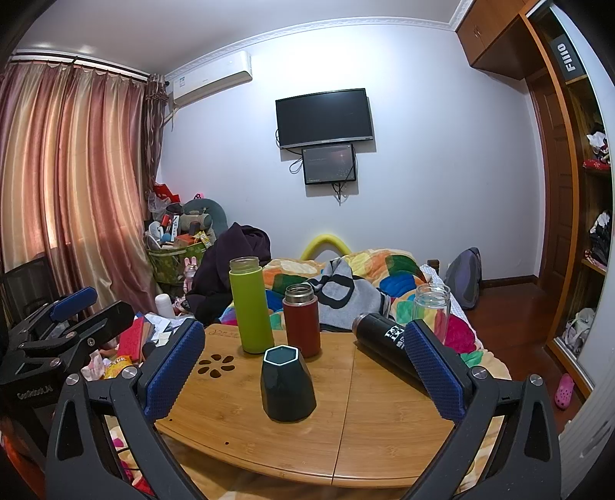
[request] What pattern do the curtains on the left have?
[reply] The curtains have vertical stripes in reddish and golden tones.
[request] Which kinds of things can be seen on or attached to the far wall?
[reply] An air conditioner, a TV screen and a smaller dark panel with cables
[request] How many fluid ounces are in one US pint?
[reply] 16 fluid ounces
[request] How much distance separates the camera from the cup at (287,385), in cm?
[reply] Roughly 25 centimetres from the viewpoint.
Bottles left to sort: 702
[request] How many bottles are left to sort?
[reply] 702 bottles
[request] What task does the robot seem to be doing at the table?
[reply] It seems to be getting ready to handle or pick up the bottles and cups on the table.
